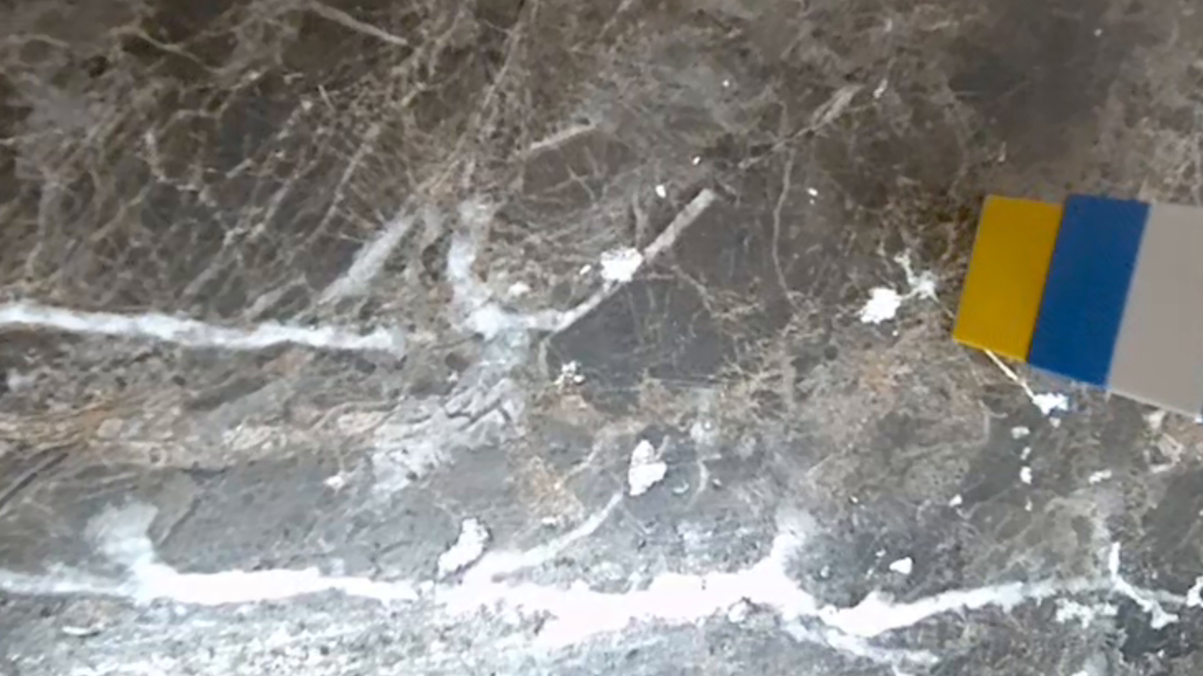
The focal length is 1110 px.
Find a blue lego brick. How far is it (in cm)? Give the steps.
Position in the image: (1099, 227)
Edges: (1064, 375), (1108, 199)
Apparent span = sqrt((1108 - 1064)**2 + (375 - 199)**2) = 181 px
True span ~ 3.2 cm
Distance from the camera = focal length * true span / apparent span = 1110 * 3.2 / 181 = 19.6 cm
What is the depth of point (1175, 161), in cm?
27.4
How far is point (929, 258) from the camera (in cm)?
24.7
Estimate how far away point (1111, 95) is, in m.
0.263
